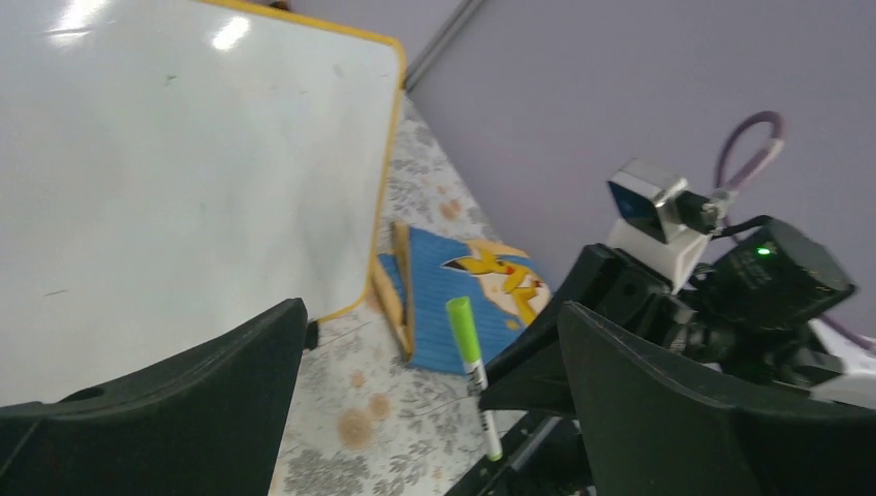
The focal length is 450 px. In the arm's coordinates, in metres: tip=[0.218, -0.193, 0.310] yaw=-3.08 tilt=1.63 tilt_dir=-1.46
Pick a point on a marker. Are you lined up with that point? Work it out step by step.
Marker: pixel (461, 315)
Spot straight below the gripper: below the picture
Gap right in the picture ≈ 0.052 m
Gap up in the picture ≈ 0.048 m
Picture right, in the arm's axes = (cos(yaw), sin(yaw)) = (cos(-3.08), sin(-3.08)) = (-0.998, -0.062)
Picture up, in the arm's axes = (-sin(yaw), cos(yaw)) = (0.062, -0.998)
Move = gap right × picture right + gap up × picture up = 0.052 × (-0.998, -0.062) + 0.048 × (0.062, -0.998) = (-0.049, -0.051) m
New position = tip + move = (0.218, -0.193) + (-0.049, -0.051) = (0.169, -0.244) m
Length of the move = √((-0.049)² + (-0.051)²) = 0.071 m
Lined up (within 0.02 m)? 0.071 ≥ 0.02, so no
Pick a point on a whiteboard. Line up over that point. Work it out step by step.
Whiteboard: pixel (198, 116)
Spot straight below the gripper: below the picture
Gap right in the picture ≈ -0.106 m
Gap up in the picture ≈ 0.163 m
Picture right, in the arm's axes = (cos(yaw), sin(yaw)) = (cos(-3.08), sin(-3.08)) = (-0.998, -0.062)
Picture up, in the arm's axes = (-sin(yaw), cos(yaw)) = (0.062, -0.998)
Move = gap right × picture right + gap up × picture up = -0.106 × (-0.998, -0.062) + 0.163 × (0.062, -0.998) = (0.116, -0.156) m
New position = tip + move = (0.218, -0.193) + (0.116, -0.156) = (0.334, -0.349) m
Length of the move = √(0.116² + (-0.156)²) = 0.194 m
Lined up to begin with (within 0.02 m)? 0.194 ≥ 0.02, so no
